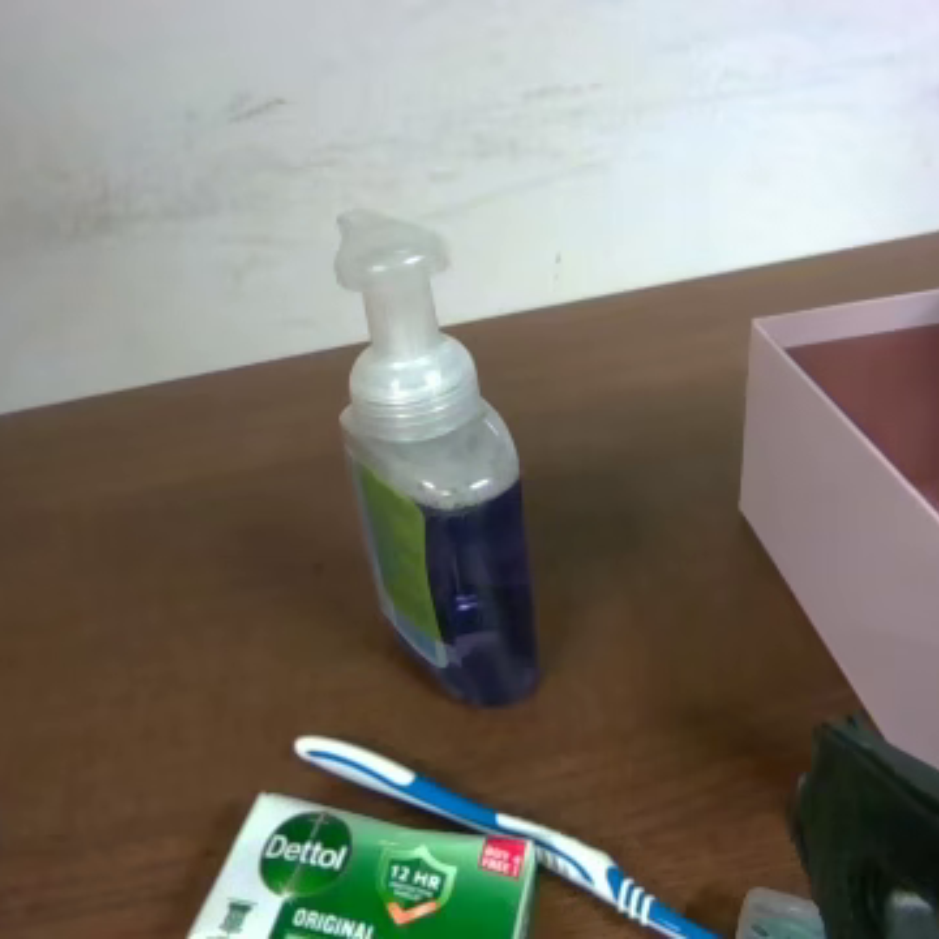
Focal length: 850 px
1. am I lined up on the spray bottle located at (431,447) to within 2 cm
no
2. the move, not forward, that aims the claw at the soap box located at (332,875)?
1.7 cm to the left, then 13.2 cm down
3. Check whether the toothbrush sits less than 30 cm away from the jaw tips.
yes
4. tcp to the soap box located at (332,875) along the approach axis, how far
approx. 9.1 cm
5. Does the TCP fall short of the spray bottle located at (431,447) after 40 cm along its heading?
no
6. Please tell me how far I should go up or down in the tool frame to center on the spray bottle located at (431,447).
3.5 cm down
